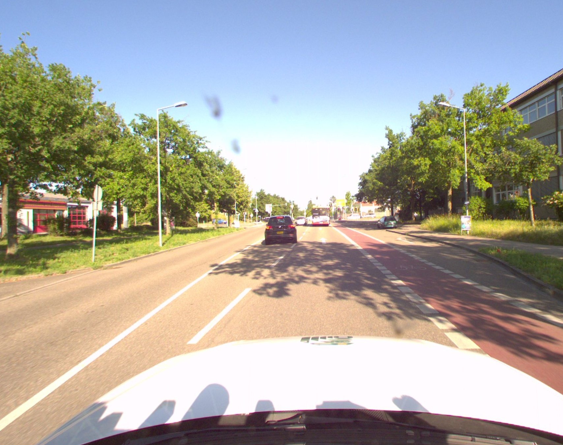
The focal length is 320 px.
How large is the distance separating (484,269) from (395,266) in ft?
8.10

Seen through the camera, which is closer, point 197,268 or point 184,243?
point 197,268

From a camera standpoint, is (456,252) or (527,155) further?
(527,155)

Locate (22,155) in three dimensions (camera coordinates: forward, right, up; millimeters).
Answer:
(13202, -9476, 2480)

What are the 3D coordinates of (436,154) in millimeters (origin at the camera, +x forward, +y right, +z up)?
(24408, 12682, 5444)

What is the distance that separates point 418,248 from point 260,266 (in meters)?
8.11

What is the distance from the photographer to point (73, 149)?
14.1m

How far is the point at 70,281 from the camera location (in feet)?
34.0

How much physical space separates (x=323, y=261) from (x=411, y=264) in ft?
9.60

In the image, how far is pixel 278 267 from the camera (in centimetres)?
1002

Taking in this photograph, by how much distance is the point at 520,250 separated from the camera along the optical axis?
10.2 meters

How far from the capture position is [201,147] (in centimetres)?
2761

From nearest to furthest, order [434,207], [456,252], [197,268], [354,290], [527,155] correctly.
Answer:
[354,290]
[197,268]
[456,252]
[527,155]
[434,207]

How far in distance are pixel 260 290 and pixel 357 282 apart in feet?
7.33

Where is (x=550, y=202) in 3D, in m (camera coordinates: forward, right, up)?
(20.99, 19.68, 1.44)

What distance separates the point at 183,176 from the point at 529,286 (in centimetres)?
2263

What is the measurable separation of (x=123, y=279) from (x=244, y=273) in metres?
3.42

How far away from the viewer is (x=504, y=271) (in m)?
8.06

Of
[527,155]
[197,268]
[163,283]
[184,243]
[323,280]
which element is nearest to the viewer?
[323,280]

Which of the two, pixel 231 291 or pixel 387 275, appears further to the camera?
pixel 387 275

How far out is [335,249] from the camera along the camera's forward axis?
14652 millimetres

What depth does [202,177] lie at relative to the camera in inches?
1113

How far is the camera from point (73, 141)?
14060 mm
